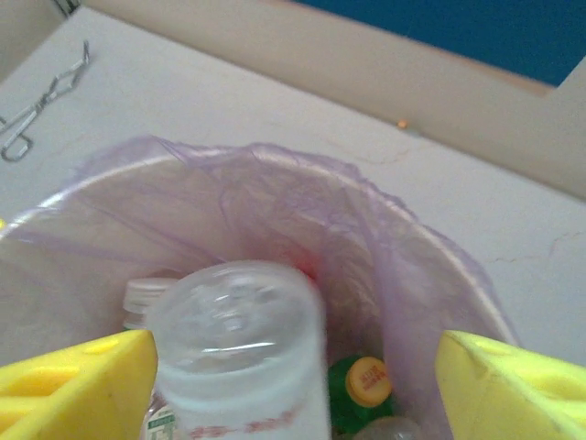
<question>Is the bottle near (359, 384) positioned to the right of the end effector? (Y/N)</question>
<answer>Y.</answer>
<question>Which way along the image's horizontal axis does the bottle near (359, 384) need to go to meet the bin near (153, 206)? Reply with left or right.</question>
<answer>Left.</answer>
<question>moving the gripper 0.04 metres forward: do the fingertips end up short of the bottle near (359, 384)? (Y/N)</question>
<answer>Y.</answer>
<question>Down or up in the image: which way moves the gripper toward the bottle near (359, 384)?</question>
<answer>Down.</answer>
<question>Would going 0.05 metres forward take the gripper's fingertips beyond the bin near (153, 206)? (Y/N)</question>
<answer>N.</answer>
